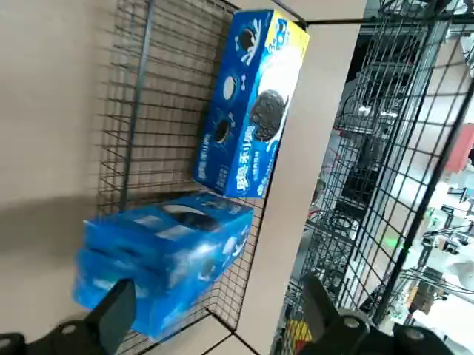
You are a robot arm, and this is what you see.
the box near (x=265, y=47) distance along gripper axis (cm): 11.0
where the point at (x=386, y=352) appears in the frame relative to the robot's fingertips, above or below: below
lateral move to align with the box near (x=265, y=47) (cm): right 3.2
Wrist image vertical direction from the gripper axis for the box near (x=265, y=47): up
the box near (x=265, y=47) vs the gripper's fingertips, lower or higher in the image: higher
